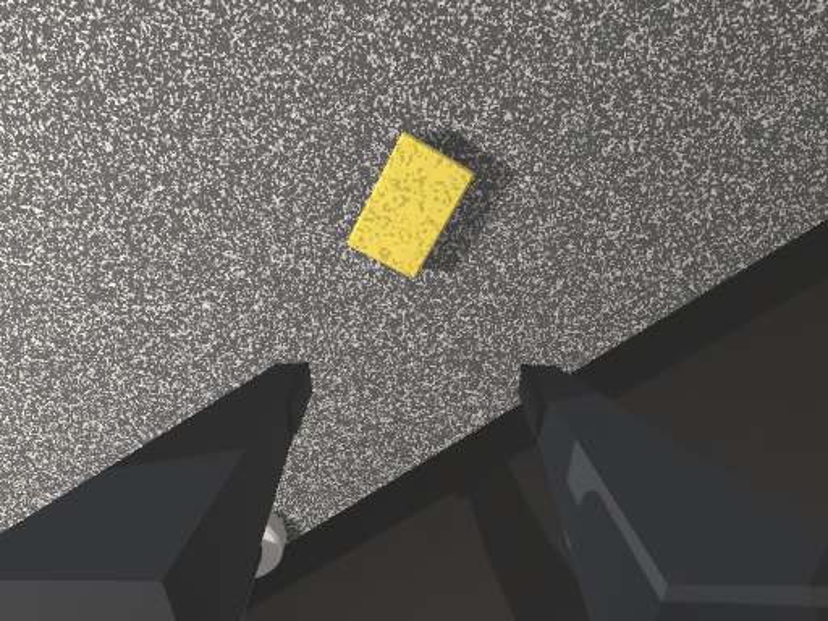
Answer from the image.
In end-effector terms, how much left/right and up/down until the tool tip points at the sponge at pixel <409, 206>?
Left 0.4 cm, up 1.2 cm.

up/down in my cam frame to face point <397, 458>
Down.

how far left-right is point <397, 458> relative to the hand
Left 1.8 cm.

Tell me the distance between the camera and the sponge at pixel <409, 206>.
Approximately 30.8 cm.

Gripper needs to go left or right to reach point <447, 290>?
Right.

